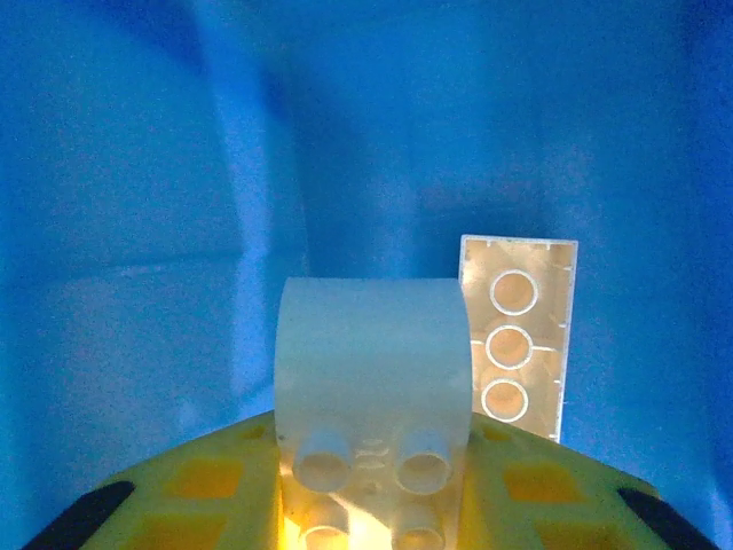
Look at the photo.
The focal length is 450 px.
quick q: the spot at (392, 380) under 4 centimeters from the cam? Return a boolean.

False

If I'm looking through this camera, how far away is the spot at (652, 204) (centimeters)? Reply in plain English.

Relative to the camera, the spot at (652, 204) sits at a depth of 13.7 centimeters.

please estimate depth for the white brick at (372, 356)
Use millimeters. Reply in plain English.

The camera is separated from the white brick at (372, 356) by 73 millimeters.

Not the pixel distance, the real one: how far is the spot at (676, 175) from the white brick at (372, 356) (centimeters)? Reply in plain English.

From the spot at (676, 175) to the white brick at (372, 356) it is 12.0 centimeters.

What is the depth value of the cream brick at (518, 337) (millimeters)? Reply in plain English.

The distance between the lens and the cream brick at (518, 337) is 128 millimeters.

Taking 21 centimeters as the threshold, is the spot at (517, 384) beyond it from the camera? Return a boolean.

False

